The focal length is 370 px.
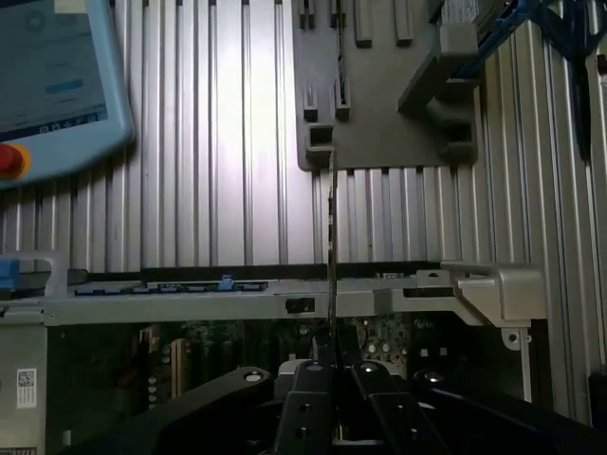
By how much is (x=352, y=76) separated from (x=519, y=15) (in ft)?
0.580

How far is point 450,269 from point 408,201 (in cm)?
10.5

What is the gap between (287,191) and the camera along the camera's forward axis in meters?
0.426

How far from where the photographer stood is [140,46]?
437mm

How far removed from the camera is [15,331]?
0.249m

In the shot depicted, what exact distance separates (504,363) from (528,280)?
72mm

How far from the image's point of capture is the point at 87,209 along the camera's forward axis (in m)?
0.418

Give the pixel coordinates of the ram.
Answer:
(331, 246)

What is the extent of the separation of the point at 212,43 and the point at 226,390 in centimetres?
44.4

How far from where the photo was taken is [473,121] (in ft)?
1.291

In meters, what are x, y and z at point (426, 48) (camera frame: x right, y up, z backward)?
(0.143, 0.212, -0.430)

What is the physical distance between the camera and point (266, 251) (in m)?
0.419

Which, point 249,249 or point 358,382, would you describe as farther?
point 249,249

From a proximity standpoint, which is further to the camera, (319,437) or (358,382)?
(358,382)

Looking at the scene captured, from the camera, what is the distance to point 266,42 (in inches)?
17.38

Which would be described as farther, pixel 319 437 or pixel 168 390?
pixel 168 390

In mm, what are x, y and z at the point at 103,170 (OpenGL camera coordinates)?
(-227, 70, -422)

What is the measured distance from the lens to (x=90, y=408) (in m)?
0.298
